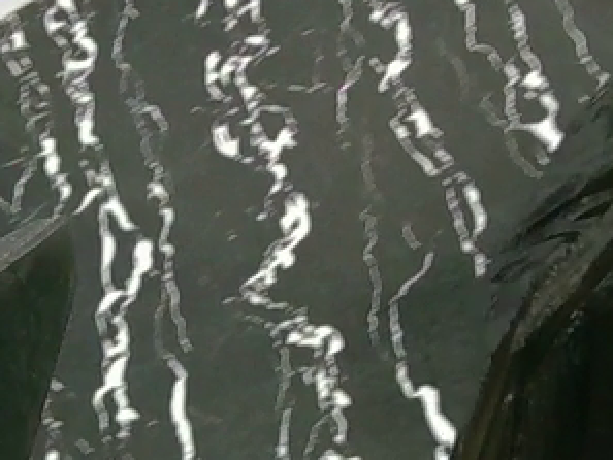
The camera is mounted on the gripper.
Guess how far pixel (x=118, y=180) is from the lens. A rough figure will do.
Answer:
From the lens, pixel (x=118, y=180) is about 54 centimetres away.
What's the camera's distance to pixel (x=500, y=230)? A rough figure will do.
Answer:
Along the camera's viewing axis, pixel (x=500, y=230) is 42 centimetres out.
Kindly provide the distance between pixel (x=116, y=85) and pixel (x=500, y=230). A rough figure will do.
Answer:
The direct distance between pixel (x=116, y=85) and pixel (x=500, y=230) works out to 29 centimetres.
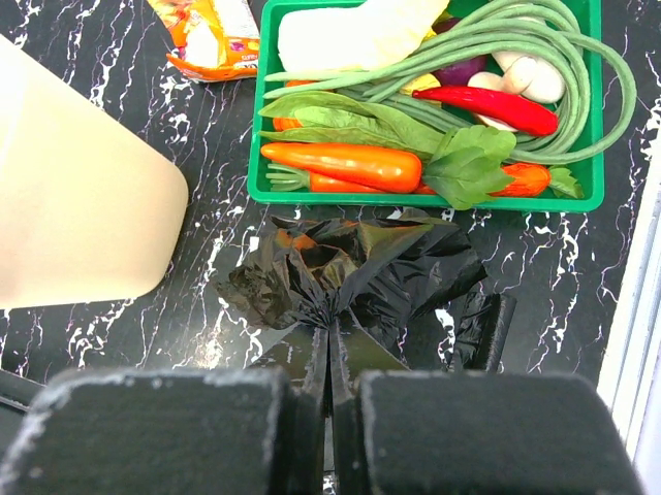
Guess how far pixel (x=158, y=175) is from the lens. A rough figure will do.
Answer:
From the lens, pixel (x=158, y=175) is about 44 centimetres away.
What's the camera's distance to pixel (x=216, y=37)? A rough figure will do.
Answer:
Along the camera's viewing axis, pixel (x=216, y=37) is 49 centimetres out.
Kindly provide the distance between pixel (x=536, y=189) and pixel (x=513, y=305). A rough figure will do.
Answer:
The direct distance between pixel (x=536, y=189) and pixel (x=513, y=305) works out to 13 centimetres.
